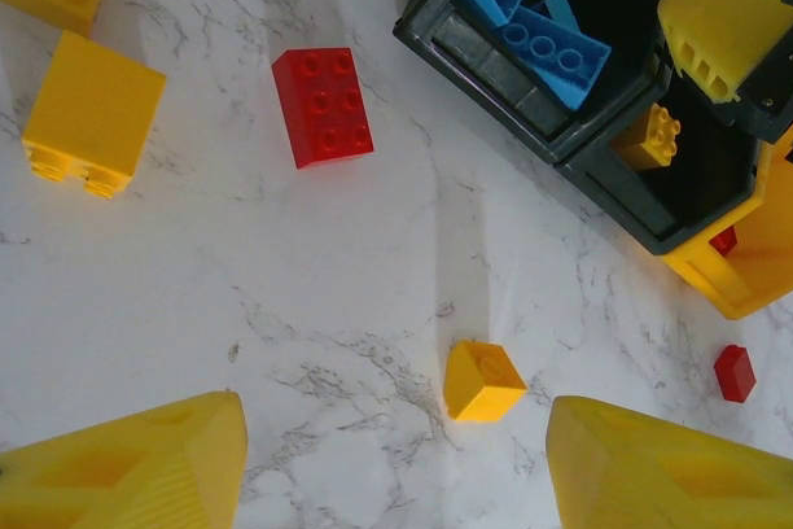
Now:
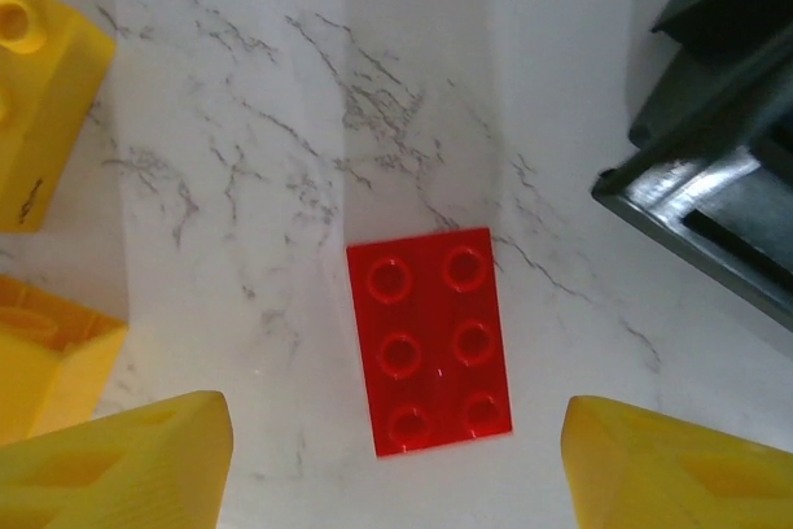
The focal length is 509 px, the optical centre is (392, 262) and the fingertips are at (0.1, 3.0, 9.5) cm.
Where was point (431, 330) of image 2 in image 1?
[333, 91]
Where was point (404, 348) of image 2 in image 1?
[322, 99]
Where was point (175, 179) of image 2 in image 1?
[172, 19]
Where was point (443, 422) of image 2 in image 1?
[344, 138]
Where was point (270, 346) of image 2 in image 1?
[237, 121]
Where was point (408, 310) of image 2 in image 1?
[321, 81]
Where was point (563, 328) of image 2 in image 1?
[384, 119]
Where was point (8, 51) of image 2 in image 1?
out of view
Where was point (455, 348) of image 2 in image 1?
[345, 101]
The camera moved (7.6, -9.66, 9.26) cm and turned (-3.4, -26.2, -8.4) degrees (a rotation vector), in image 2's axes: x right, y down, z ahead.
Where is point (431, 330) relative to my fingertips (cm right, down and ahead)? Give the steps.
Match in image 1: (333, 91)
Lens distortion: small
Without the rotation = (333, 91) rotated by (3.4, 26.2, 8.4) degrees = (605, 54)
Parallax in y = 54 - 330 = -276 px
Pixels from centre = 54 - 262 = -208 px
Depth = (focal length * move down - pixels from centre * move ahead) / parallax = (509 * (-9.66) - (-208) * 9.26) / (-276) = (-4916.94 - (-1926.08)) / (-276) = -2990.86 / (-276) = 10.8 cm
Right of the camera = (x - centre x) * depth / focal length = (431 - 392) * 10.8 / 509 = 0.8 cm
Down from the camera = (y - centre y) * depth / focal length = (330 - 262) * 10.8 / 509 = 1.4 cm
From the fingertips = (right, down, depth) - fingertips = (0.8, 1.4, 10.8) - (0.1, 3.0, 9.5) = (0.7, -1.6, 1.3) cm
Between the fingers? no
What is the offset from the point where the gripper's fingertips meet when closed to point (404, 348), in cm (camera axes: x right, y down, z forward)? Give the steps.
Match in image 1: (322, 99)
Lens distortion: small
Without the rotation = (322, 99) rotated by (3.4, 26.2, 8.4) degrees = (591, 63)
Parallax in y = 63 - 348 = -285 px
Pixels from centre = 63 - 262 = -199 px
Depth = (focal length * move down - pixels from centre * move ahead) / parallax = (509 * (-9.66) - (-199) * 9.26) / (-285) = (-4916.94 - (-1842.74)) / (-285) = -3074.2 / (-285) = 10.8 cm
Right of the camera = (x - centre x) * depth / focal length = (404 - 392) * 10.8 / 509 = 0.3 cm
Down from the camera = (y - centre y) * depth / focal length = (348 - 262) * 10.8 / 509 = 1.8 cm
From the fingertips = (right, down, depth) - fingertips = (0.3, 1.8, 10.8) - (0.1, 3.0, 9.5) = (0.2, -1.2, 1.3) cm
Between the fingers? no
